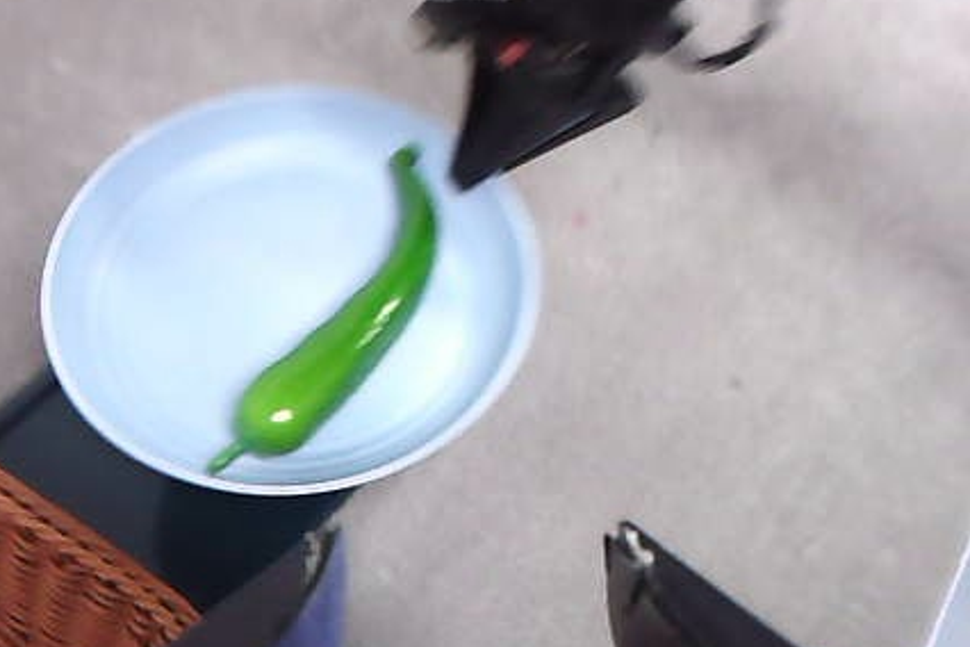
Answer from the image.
Relative to the TCP, is the long glossy green pepper seen at (303,388) off to the right? -> no
Along the gripper's pointing direction, would the long glossy green pepper seen at (303,388) lie beyond a 160 mm advance? -> yes
Would a 300 mm advance of the TCP along its approach vector fall short of the blue plate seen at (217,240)? -> yes
The blue plate, left of the hand or right of it? -> From what I can see, left.
